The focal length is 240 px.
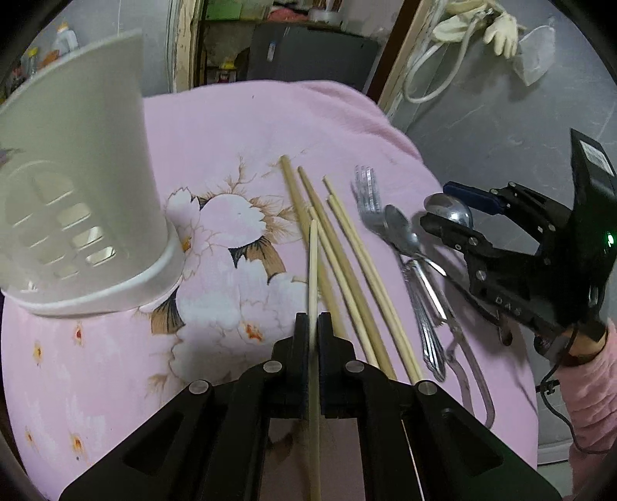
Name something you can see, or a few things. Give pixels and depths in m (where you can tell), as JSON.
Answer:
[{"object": "fork", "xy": [366, 193], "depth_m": 0.205}, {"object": "metal peeler", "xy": [463, 347], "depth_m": 0.142}, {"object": "pink sleeve", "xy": [590, 385]}, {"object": "pale chopstick", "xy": [313, 262], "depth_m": 0.156}, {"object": "white slotted utensil holder", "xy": [85, 216]}, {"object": "small spoon", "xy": [399, 227], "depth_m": 0.175}]

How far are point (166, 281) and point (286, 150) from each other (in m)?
0.170

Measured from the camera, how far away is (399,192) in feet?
0.725

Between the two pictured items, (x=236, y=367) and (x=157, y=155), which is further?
(x=157, y=155)

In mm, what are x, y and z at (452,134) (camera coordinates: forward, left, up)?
(629, -499, 437)

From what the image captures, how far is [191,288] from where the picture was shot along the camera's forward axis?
0.126 m

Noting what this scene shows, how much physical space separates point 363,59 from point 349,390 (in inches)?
50.77

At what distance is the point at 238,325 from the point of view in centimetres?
12.1

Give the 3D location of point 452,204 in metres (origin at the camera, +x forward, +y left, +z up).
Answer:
(0.168, -0.119, 0.047)

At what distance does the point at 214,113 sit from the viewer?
23.0 cm

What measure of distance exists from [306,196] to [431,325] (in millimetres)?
140

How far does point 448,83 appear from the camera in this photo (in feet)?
1.731

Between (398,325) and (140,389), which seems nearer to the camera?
(140,389)

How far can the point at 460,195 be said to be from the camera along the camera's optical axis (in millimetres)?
174

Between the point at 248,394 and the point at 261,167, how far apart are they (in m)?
0.182

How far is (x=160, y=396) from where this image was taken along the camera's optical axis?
0.088 m

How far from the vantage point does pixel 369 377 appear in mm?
72
